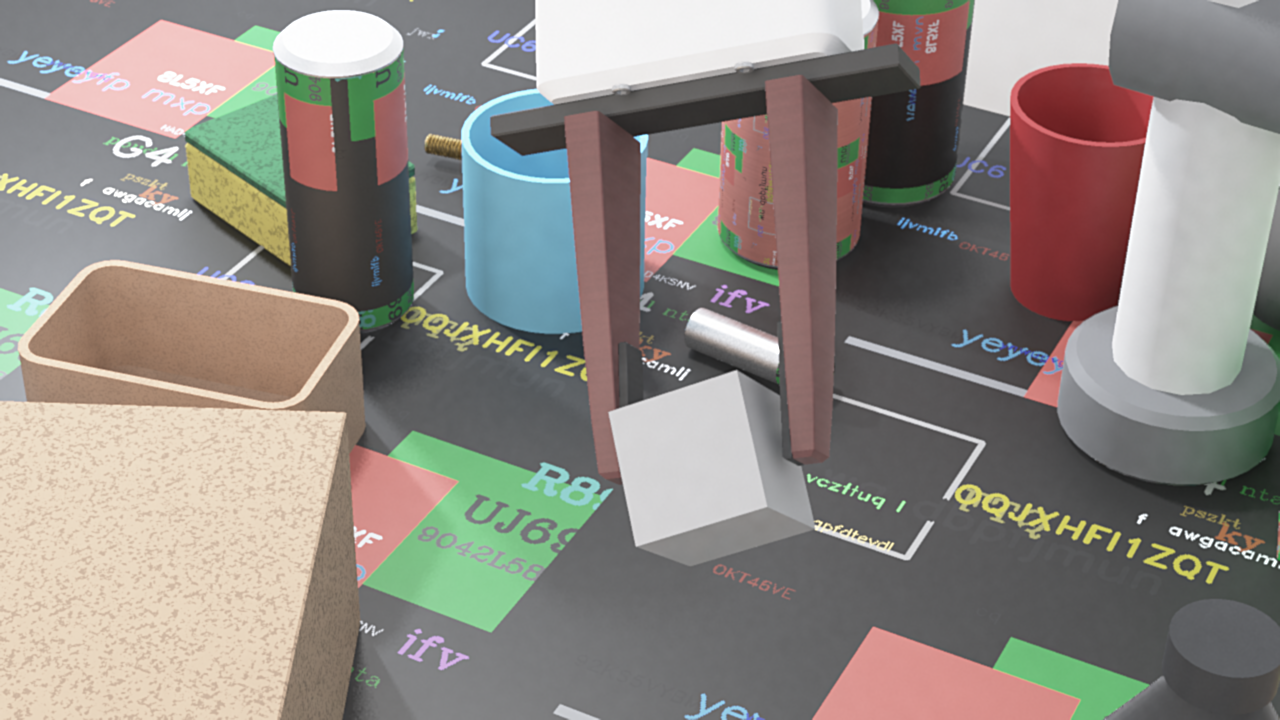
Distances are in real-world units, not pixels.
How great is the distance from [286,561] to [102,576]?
0.058 meters

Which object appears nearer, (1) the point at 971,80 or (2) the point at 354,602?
(2) the point at 354,602

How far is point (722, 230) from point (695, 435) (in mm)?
516

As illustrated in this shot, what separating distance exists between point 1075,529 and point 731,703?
17.2 cm

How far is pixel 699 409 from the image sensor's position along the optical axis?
0.574 metres

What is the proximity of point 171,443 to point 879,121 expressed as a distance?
16.50 inches

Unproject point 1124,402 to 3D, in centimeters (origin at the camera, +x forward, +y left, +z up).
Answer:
(93.9, -19.3, -1.7)

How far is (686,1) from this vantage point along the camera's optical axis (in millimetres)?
601

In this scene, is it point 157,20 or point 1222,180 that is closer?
point 1222,180

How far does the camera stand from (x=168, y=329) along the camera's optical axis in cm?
98.2

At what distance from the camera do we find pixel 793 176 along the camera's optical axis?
1.913ft

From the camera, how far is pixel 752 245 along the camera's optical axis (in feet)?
3.501

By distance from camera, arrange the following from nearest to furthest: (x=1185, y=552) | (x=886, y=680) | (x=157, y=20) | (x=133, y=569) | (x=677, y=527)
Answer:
(x=677, y=527), (x=133, y=569), (x=886, y=680), (x=1185, y=552), (x=157, y=20)

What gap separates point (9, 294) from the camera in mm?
1046

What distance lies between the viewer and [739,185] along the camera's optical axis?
1.056 m

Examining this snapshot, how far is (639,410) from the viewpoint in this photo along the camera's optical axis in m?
0.580

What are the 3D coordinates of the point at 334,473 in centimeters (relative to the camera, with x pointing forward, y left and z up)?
(79.4, 10.3, -3.8)

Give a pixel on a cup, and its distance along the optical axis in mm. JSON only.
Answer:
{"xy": [1073, 187], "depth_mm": 997}
